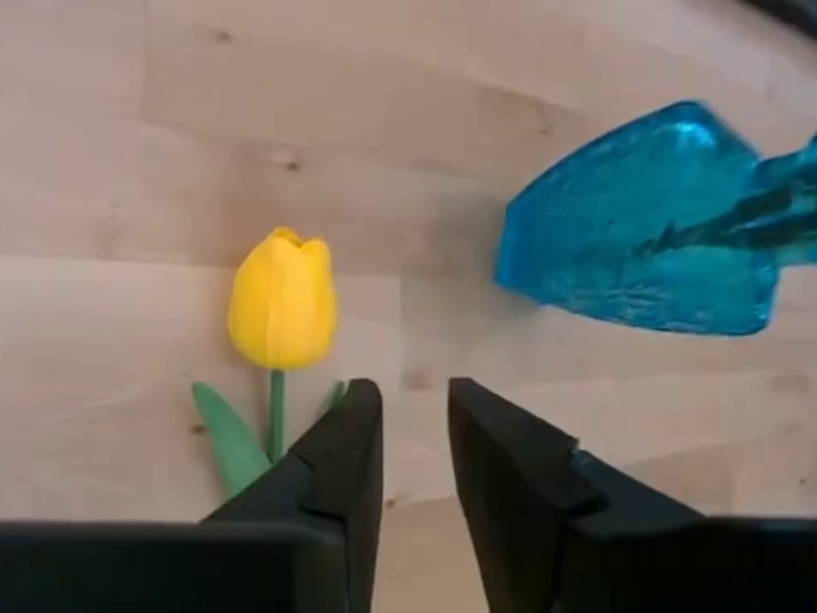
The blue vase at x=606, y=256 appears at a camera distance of one hundred ninety-six millimetres.
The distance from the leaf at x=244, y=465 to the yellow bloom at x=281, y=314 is fifty-nine millimetres.
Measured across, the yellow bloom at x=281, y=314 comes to thirty-five millimetres.
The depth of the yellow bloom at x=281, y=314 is one hundred eighty-one millimetres.
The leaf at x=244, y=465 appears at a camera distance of one hundred ninety-eight millimetres.
